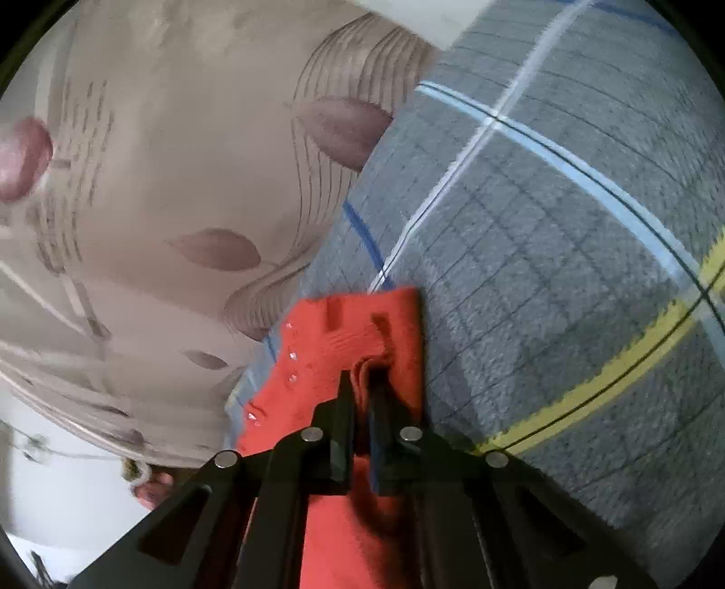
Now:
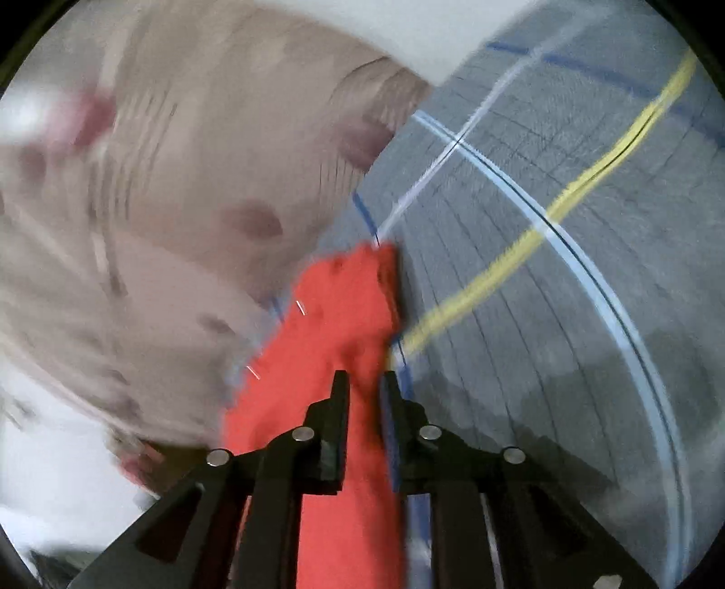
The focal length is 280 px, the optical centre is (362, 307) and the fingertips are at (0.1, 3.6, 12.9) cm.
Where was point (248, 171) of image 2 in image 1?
[208, 190]
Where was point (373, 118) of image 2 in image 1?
[361, 97]
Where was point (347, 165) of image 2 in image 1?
[334, 163]
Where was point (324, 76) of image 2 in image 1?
[291, 49]
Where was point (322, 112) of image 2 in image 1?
[292, 98]
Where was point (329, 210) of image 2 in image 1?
[316, 225]
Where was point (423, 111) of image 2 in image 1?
[433, 81]
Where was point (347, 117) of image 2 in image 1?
[326, 100]
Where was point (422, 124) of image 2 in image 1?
[435, 98]
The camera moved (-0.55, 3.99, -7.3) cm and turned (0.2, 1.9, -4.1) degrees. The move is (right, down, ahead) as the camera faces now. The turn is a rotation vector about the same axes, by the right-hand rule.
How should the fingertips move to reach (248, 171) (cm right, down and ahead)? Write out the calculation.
Match in image 1: (208, 190)
Lens distortion: too large to triangulate
Depth: about 26.0 cm
Right of the camera: about -12.3 cm
Down from the camera: about -14.7 cm
Offset = (right, down, depth) - fingertips = (-12.3, -14.7, 26.0) - (0.1, 3.6, 12.9) = (-12.4, -18.3, 13.1) cm
Between the fingers? no
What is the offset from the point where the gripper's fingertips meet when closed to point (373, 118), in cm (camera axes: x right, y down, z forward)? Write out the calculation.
Match in image 1: (361, 97)
Lens distortion: too large to triangulate
Depth: about 23.7 cm
Right of the camera: about 1.2 cm
Down from the camera: about -19.3 cm
Offset = (right, down, depth) - fingertips = (1.2, -19.3, 23.7) - (0.1, 3.6, 12.9) = (1.1, -22.9, 10.8) cm
Between the fingers? no
